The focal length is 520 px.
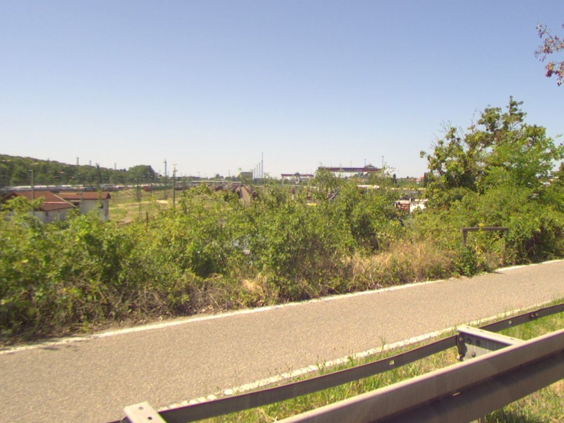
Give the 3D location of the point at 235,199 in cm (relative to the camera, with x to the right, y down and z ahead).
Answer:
(-63, -16, 720)

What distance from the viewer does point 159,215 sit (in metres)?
7.17

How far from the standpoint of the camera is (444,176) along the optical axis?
17.9 metres

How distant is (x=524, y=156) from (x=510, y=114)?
1053cm

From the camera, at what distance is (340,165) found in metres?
10.4

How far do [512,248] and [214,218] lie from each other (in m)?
6.85

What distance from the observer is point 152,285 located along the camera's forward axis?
6.36 metres

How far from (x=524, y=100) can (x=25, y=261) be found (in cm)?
2661

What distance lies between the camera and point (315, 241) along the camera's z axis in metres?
7.70

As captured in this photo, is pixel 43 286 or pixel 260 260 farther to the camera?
pixel 260 260

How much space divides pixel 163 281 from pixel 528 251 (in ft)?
28.5

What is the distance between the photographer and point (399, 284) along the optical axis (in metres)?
7.86

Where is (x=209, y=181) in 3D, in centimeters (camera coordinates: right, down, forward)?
(-99, -39, 724)

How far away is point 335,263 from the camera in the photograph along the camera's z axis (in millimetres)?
7848

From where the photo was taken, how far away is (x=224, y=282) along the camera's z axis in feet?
21.0

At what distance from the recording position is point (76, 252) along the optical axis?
5.54 meters

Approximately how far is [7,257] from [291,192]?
4.46m

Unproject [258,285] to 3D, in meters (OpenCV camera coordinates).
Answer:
(-0.29, 0.88, 6.51)

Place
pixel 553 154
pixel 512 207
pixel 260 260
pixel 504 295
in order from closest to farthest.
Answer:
pixel 260 260 < pixel 504 295 < pixel 512 207 < pixel 553 154

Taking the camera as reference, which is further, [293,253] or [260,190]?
[293,253]

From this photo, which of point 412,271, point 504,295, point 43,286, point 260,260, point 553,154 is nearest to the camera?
point 43,286

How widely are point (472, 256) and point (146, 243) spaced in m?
5.91

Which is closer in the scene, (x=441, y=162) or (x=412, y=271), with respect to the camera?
(x=412, y=271)
